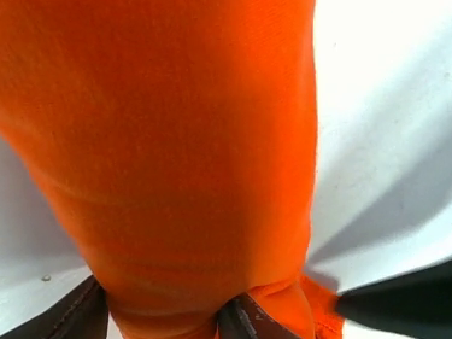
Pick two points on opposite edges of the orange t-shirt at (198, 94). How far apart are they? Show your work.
Physical size ≈ 6.9 cm
Edge pixels: (46, 196), (313, 18)
Size in the image = √((313 - 46)² + (196 - 18)²) = 321 px
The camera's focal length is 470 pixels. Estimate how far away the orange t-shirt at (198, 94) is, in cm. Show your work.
Depth = focal length · physical size / size in the image = 470 · 6.9 / 321 = 10.1 cm
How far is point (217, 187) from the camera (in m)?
0.106
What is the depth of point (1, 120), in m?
0.093
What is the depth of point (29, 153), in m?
0.098
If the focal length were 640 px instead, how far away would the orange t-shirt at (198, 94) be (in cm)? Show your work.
Depth = focal length · physical size / size in the image = 640 · 6.9 / 321 = 13.8 cm
